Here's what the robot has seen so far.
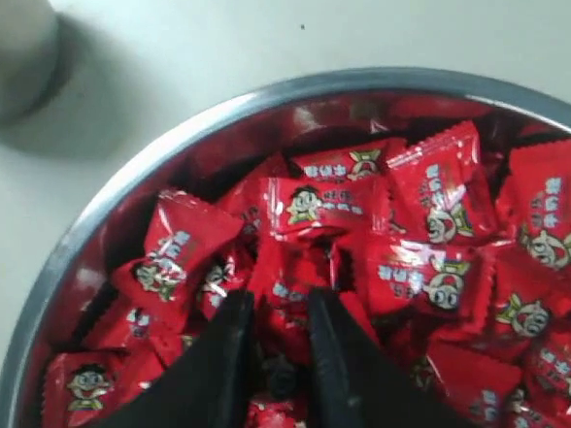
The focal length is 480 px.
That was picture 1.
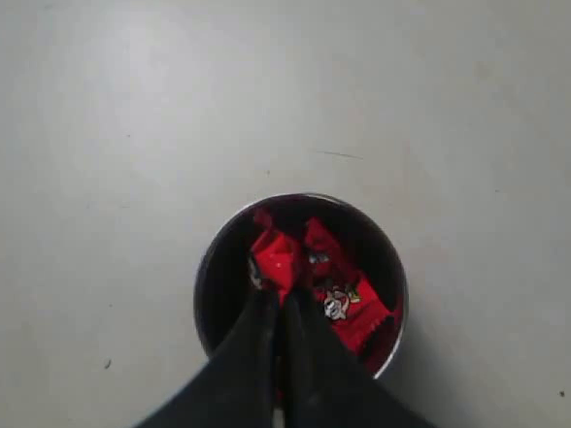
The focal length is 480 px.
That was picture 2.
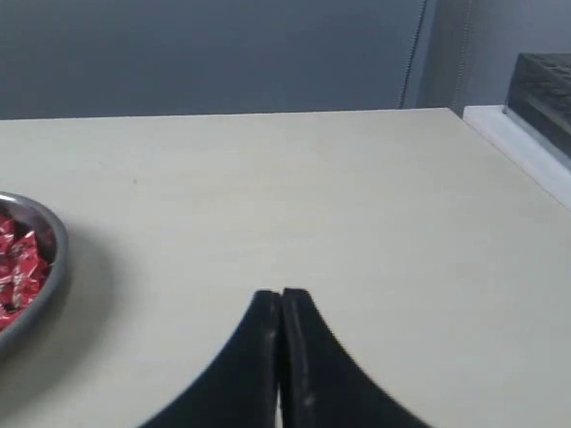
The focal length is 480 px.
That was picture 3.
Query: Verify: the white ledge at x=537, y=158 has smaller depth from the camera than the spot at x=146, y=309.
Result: No.
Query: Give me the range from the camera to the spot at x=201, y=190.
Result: 0.504m.
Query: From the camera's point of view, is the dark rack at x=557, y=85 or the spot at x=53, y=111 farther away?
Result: The spot at x=53, y=111.
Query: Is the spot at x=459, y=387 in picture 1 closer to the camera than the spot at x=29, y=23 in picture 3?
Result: Yes.
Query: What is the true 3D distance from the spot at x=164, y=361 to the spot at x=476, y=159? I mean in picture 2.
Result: 0.178m.
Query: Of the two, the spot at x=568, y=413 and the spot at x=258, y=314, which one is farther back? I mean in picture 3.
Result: The spot at x=568, y=413.
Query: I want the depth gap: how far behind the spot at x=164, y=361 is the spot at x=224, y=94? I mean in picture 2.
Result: 0.034m.
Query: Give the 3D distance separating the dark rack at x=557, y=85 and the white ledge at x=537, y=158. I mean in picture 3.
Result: 0.087m.
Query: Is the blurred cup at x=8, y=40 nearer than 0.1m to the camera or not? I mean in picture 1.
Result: No.
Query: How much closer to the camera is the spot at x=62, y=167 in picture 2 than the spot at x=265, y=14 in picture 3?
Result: 0.538m.
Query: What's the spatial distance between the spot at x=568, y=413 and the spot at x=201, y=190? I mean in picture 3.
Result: 0.364m.
